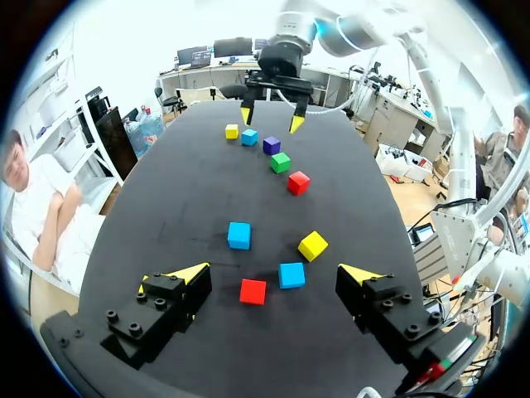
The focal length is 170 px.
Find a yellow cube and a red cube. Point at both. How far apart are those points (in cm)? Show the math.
Yellow cube: at (311, 246), depth ~ 24.3 cm
Red cube: at (299, 182), depth ~ 32.1 cm
Offset in the image plane ~ 10.3 cm
Depth offset = 32.1 - 24.3 = 7.8 cm
Total distance = sqrt(offset in the image plane**2 + depth offset**2) = sqrt(10.3**2 + 7.8**2) = 12.9 cm
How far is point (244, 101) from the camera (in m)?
0.304
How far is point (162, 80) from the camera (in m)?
1.941
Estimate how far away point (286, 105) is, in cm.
64.6
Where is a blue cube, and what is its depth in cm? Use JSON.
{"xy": [291, 271], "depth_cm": 21.9}
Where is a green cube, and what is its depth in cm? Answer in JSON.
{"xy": [280, 162], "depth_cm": 35.6}
